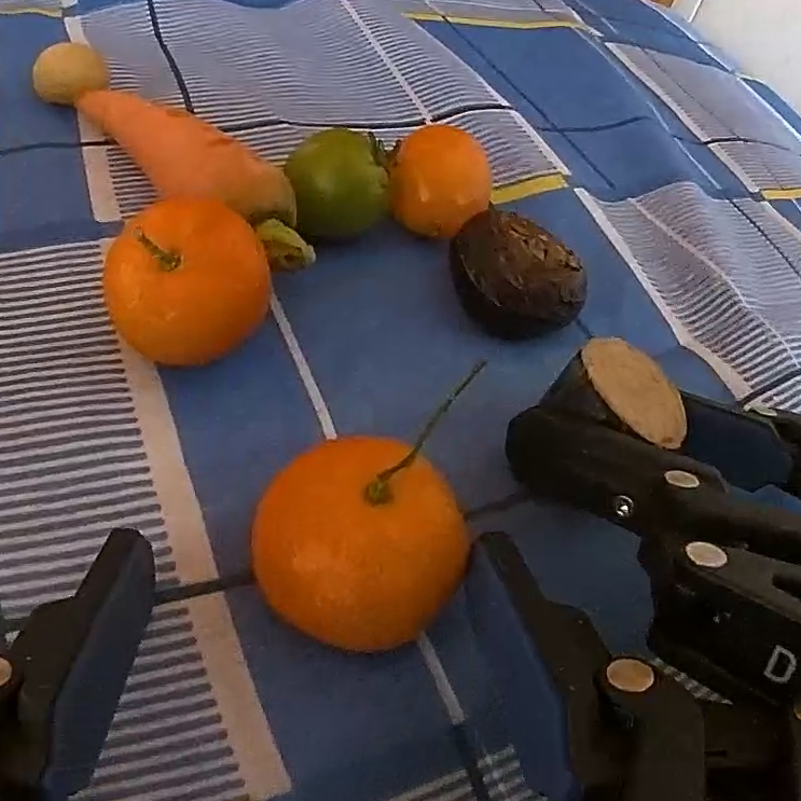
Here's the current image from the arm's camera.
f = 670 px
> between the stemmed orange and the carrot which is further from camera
The carrot.
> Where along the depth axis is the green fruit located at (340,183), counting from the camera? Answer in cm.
17.7 centimeters.
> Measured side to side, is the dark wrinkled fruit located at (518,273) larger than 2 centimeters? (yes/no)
Yes.
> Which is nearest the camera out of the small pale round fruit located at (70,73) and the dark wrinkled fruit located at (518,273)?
The dark wrinkled fruit.
